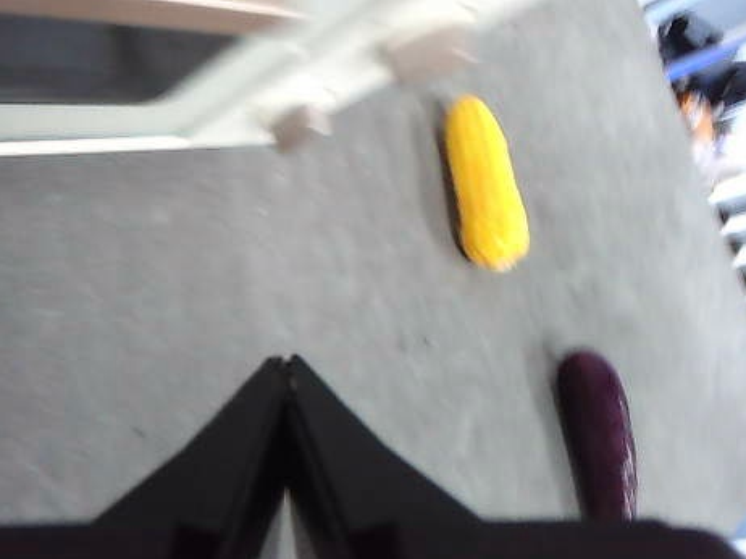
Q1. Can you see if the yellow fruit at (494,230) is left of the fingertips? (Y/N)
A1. N

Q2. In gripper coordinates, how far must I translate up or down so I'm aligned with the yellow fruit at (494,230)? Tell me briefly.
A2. Move 10.3 cm down.

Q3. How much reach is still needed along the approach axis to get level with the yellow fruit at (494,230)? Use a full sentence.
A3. Measured along the approach axis, the fingertips are short of the yellow fruit at (494,230) by 36.3 cm.

